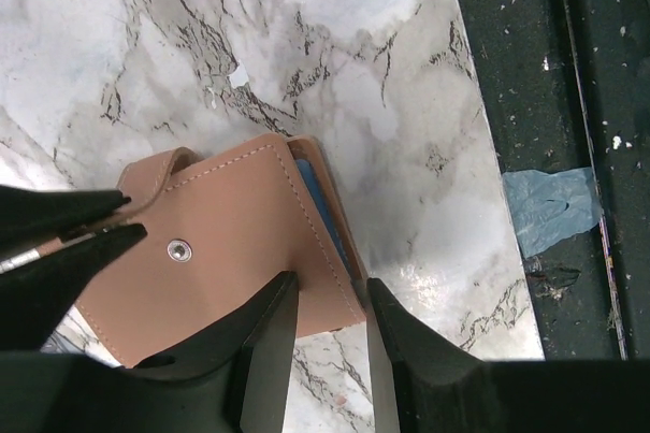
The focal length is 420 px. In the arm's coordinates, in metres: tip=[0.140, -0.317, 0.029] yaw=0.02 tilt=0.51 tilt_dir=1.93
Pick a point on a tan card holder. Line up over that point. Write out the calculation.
Tan card holder: at (230, 219)
Spot straight below the gripper: (330, 286)
Error right in the image: about -0.032 m
Error up in the image: about 0.026 m
Image right, in the arm's axes = (cos(yaw), sin(yaw)) = (cos(0.02), sin(0.02)) = (1.000, 0.020)
Image up, in the arm's axes = (-sin(yaw), cos(yaw)) = (-0.020, 1.000)
Move = error right * image right + error up * image up = -0.032 * (1.000, 0.020) + 0.026 * (-0.020, 1.000) = (-0.033, 0.025) m
New position = tip + move = (0.140, -0.317) + (-0.033, 0.025) = (0.107, -0.292) m
Length of the move = sqrt((-0.033)^2 + 0.025^2) = 0.041 m
Lined up to begin with (within 0.02 m)? 0.041 >= 0.02, so no
